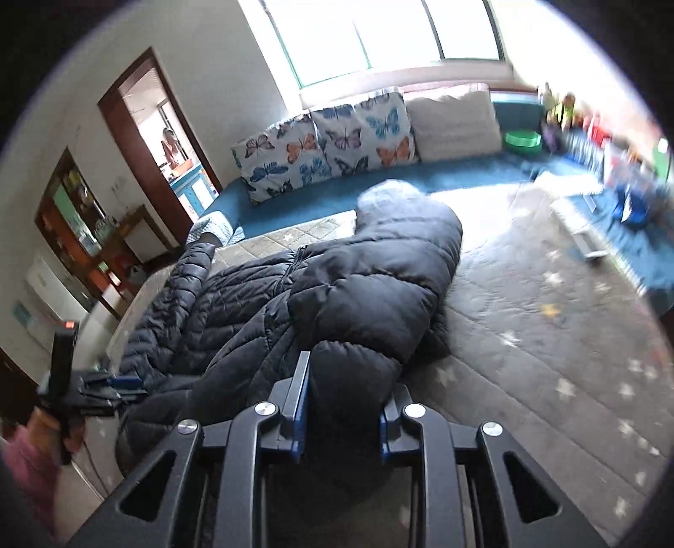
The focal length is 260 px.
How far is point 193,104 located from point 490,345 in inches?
88.19

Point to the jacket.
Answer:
(357, 286)

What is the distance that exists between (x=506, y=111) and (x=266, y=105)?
163.9 centimetres

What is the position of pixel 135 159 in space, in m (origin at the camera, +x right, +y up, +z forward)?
(-1.867, 1.169, 1.603)

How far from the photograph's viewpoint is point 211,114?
1.46m

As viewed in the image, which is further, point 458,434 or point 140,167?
point 140,167

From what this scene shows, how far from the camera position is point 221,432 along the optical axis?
68 millimetres

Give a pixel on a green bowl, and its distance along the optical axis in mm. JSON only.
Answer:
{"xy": [521, 141], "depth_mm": 1072}

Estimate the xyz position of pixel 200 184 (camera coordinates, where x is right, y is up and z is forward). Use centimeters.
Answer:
(-180.0, 134.2, 283.1)

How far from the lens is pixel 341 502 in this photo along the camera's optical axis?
0.17 meters

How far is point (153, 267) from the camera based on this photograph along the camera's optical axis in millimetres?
2443

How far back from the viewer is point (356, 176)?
1.47 m

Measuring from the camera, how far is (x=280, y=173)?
1569mm

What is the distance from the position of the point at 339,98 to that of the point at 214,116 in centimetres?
103.3

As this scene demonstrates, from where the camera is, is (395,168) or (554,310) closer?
(554,310)

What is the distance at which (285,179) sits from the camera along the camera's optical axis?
159.0cm

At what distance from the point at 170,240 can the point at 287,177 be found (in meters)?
1.59

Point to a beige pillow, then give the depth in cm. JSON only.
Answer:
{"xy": [454, 122], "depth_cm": 119.2}

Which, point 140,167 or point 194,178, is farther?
point 194,178

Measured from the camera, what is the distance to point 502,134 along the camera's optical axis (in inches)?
46.78
